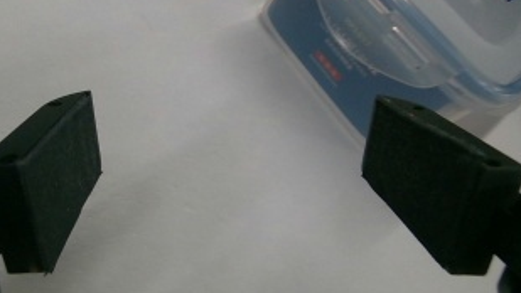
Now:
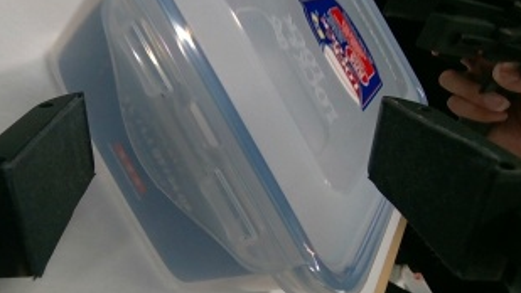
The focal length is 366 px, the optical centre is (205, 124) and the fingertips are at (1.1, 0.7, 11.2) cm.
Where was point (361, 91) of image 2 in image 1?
out of view
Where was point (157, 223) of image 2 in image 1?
[350, 99]
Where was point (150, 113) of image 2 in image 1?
[343, 12]
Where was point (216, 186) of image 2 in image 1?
[395, 38]
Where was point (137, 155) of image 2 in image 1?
[335, 50]
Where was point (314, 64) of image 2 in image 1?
out of view
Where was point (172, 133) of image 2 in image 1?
[358, 17]
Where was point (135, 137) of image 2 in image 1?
[333, 36]
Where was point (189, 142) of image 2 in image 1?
[371, 18]
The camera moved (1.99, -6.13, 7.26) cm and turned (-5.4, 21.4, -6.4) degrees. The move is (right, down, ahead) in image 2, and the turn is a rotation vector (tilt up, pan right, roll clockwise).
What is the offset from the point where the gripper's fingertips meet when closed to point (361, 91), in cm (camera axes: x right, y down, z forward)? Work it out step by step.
In image 1: out of view, so can't triangulate
Depth by eye ≈ 15.3 cm
Right of the camera = (x − centre x) × depth / focal length = (361 − 205) × 15.3 / 366 = 6.5 cm
Down from the camera = (y − centre y) × depth / focal length = (91 − 124) × 15.3 / 366 = -1.4 cm
Offset = (right, down, depth) − fingertips = (6.5, -1.4, 15.3) − (1.1, 0.7, 11.2) = (5.4, -2.1, 4.1) cm
Between the fingers? no
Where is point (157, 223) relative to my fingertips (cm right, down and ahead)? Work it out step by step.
In image 1: (350, 99)
Lens distortion: small
Corrected for the turn = (350, 99) rotated by (5.4, -21.4, 6.4) degrees = (211, 75)
Parallax in y = 75 − 223 = -148 px
Pixels from centre = 75 − 124 = -49 px
Depth = (focal length × move down − pixels from centre × move ahead) / parallax = (366 × (-6.13) − (-49) × 7.26) / (-148) = (-2243.58 − (-355.74)) / (-148) = -1887.84 / (-148) = 12.8 cm
Right of the camera = (x − centre x) × depth / focal length = (157 − 205) × 12.8 / 366 = -1.7 cm
Down from the camera = (y − centre y) × depth / focal length = (223 − 124) × 12.8 / 366 = 3.5 cm
Offset = (right, down, depth) − fingertips = (-1.7, 3.5, 12.8) − (1.1, 0.7, 11.2) = (-2.8, 2.8, 1.6) cm
Between the fingers? no
